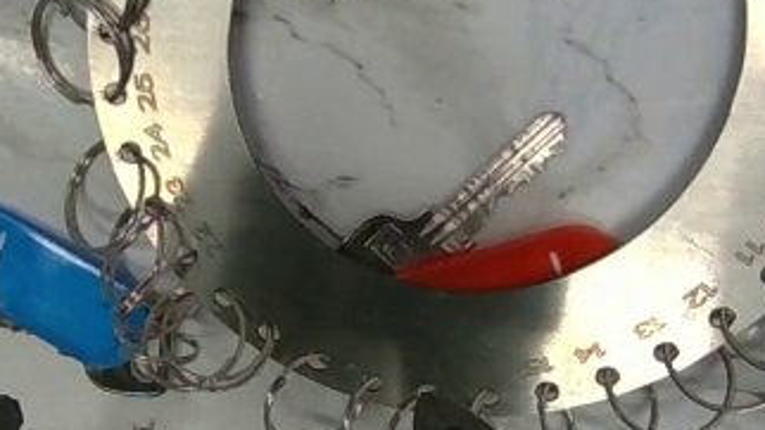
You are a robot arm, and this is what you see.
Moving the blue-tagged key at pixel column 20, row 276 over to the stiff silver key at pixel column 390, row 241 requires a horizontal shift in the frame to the right.
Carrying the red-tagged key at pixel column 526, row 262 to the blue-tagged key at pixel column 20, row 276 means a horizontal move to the left in the frame.
